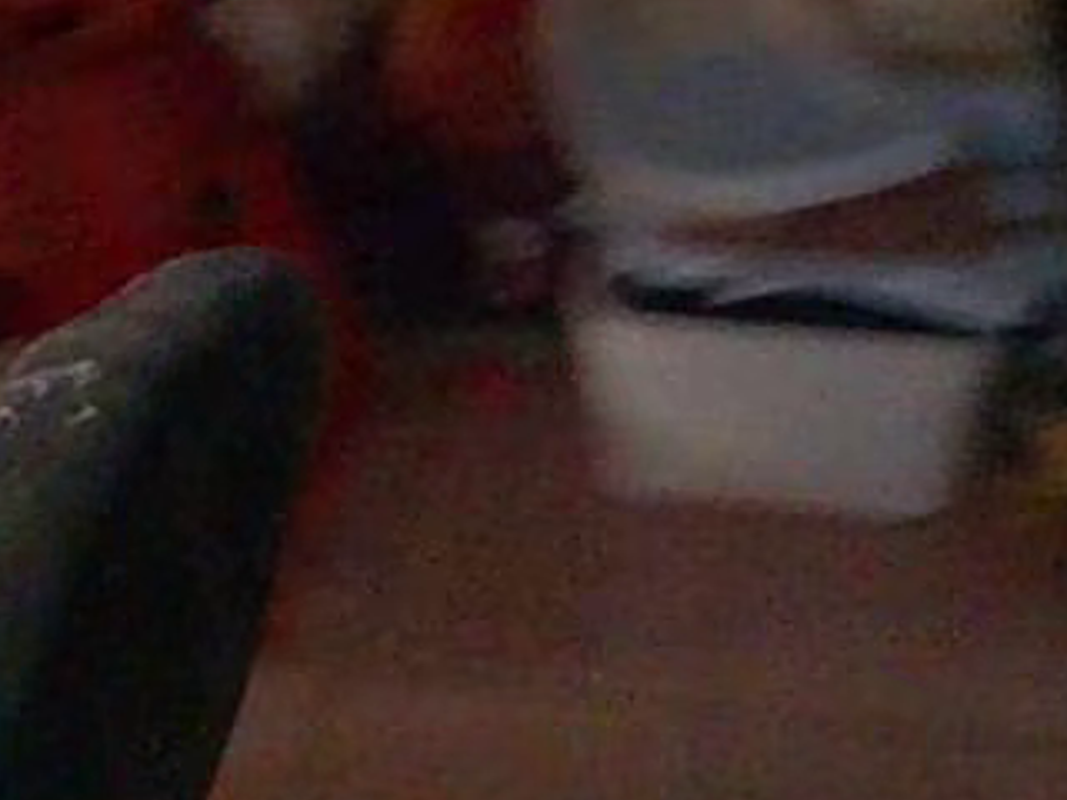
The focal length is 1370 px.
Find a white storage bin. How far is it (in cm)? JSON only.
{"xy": [721, 411], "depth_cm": 101.2}
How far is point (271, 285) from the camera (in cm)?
9.2
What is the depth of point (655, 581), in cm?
102.7
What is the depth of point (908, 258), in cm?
93.7
